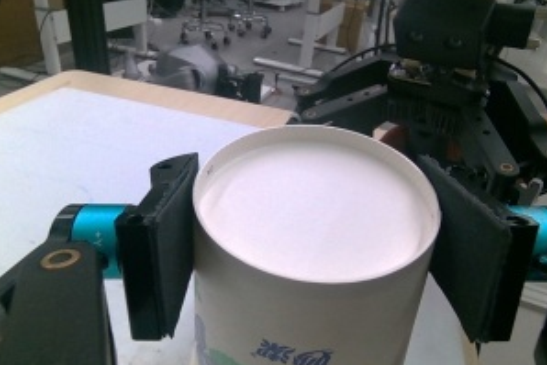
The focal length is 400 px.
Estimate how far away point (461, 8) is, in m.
0.174
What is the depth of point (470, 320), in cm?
8.0
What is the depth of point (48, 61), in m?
1.998
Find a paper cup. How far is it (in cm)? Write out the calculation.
Location: (316, 204)
Edge pixels: (196, 263), (427, 261)
Size in pixels = sqrt((427 - 196)**2 + (263 - 261)**2) = 231 px
True size ~ 4.9 cm
Depth = focal length * true size / size in pixels = 400 * 4.9 / 231 = 8.5 cm
